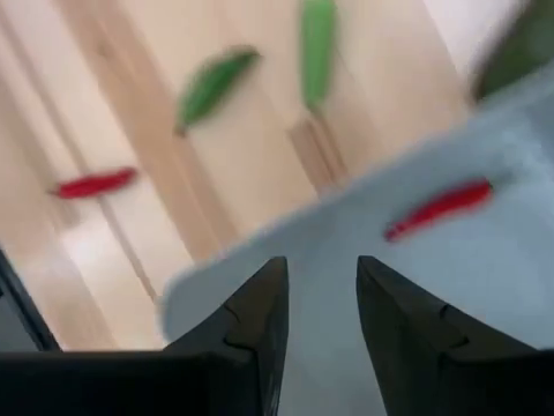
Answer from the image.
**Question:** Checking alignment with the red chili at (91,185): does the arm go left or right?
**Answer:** left

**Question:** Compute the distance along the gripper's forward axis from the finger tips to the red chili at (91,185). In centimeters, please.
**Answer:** 12.3 centimeters

